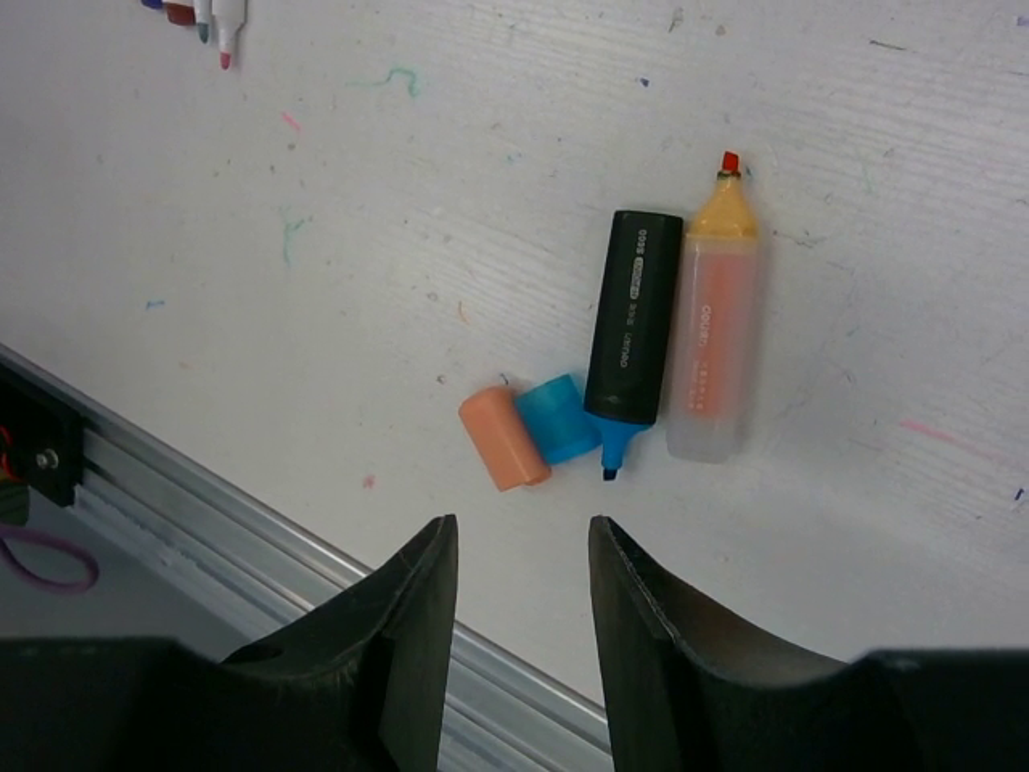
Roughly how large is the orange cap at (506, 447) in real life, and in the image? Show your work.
Physical span ≈ 4.1 cm
Opposite edges: (479, 391), (525, 485)
Apparent span = √((525 - 479)² + (485 - 391)²) = 105 px
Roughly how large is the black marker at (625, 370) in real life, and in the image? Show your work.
Physical span ≈ 9.8 cm
Opposite edges: (609, 480), (650, 213)
Apparent span = √((650 - 609)² + (480 - 213)²) = 270 px
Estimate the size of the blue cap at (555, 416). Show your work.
Physical span ≈ 3.1 cm
Opposite edges: (540, 386), (575, 456)
Apparent span = √((575 - 540)² + (456 - 386)²) = 78 px
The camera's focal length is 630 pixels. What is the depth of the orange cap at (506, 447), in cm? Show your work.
Depth = focal length × physical span / apparent span = 630 × 4.1 / 105 = 24.6 cm
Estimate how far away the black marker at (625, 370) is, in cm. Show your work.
Depth = focal length × physical span / apparent span = 630 × 9.8 / 270 = 22.9 cm
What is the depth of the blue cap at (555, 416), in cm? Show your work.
Depth = focal length × physical span / apparent span = 630 × 3.1 / 78 = 25.0 cm
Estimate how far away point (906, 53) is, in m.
0.179
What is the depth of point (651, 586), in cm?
9.6
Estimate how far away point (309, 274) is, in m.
0.291
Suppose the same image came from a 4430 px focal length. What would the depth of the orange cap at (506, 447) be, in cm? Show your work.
Depth = focal length × physical span / apparent span = 4430 × 4.1 / 105 = 173.0 cm
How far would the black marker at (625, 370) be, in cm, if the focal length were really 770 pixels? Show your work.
Depth = focal length × physical span / apparent span = 770 × 9.8 / 270 = 27.9 cm
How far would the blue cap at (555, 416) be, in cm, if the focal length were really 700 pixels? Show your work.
Depth = focal length × physical span / apparent span = 700 × 3.1 / 78 = 27.8 cm
